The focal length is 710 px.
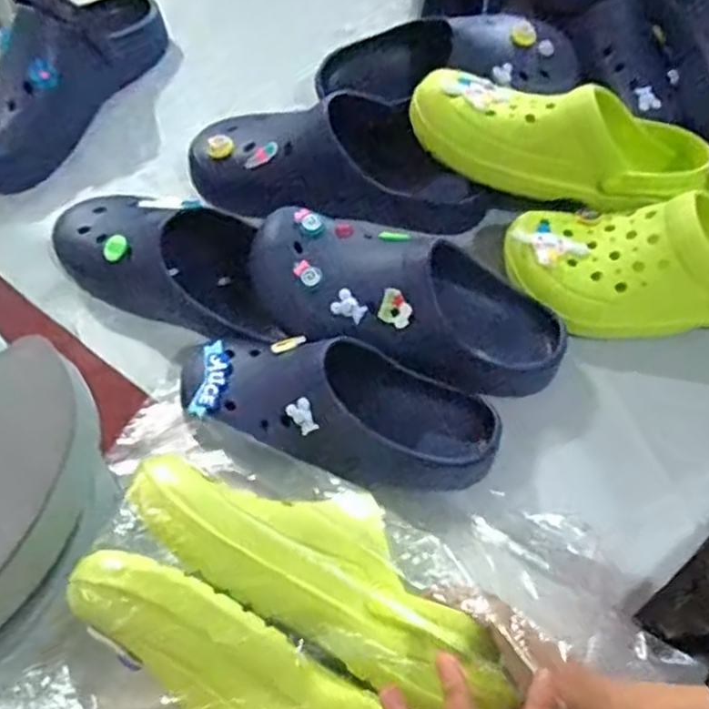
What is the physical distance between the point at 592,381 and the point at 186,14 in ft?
2.15

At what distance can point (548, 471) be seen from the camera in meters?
0.55

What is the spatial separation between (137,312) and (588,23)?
51.3cm

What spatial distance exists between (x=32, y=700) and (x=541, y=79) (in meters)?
0.67

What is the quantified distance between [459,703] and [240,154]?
53.0 cm

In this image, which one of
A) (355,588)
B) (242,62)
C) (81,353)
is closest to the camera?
(355,588)

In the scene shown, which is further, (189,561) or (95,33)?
(95,33)

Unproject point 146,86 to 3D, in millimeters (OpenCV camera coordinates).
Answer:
(-224, -282, 866)

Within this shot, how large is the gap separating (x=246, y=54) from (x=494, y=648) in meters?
0.74

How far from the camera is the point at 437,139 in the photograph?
25.73 inches

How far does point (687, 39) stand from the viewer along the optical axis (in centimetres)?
68.6

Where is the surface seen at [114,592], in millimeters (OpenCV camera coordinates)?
(-140, 141, 407)

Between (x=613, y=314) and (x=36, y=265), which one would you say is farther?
(x=36, y=265)

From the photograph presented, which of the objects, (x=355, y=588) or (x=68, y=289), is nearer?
(x=355, y=588)

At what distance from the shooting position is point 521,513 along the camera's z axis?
0.54 meters

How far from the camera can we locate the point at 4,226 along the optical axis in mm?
742

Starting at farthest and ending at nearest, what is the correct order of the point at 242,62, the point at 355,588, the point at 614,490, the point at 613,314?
the point at 242,62, the point at 613,314, the point at 614,490, the point at 355,588

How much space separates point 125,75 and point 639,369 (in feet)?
2.03

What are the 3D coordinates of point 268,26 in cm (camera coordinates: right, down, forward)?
(-9.5, -37.0, 92.8)

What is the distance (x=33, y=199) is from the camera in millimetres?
759

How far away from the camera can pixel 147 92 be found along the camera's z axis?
86.3 cm

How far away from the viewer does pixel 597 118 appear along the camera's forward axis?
0.61m

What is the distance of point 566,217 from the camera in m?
0.63
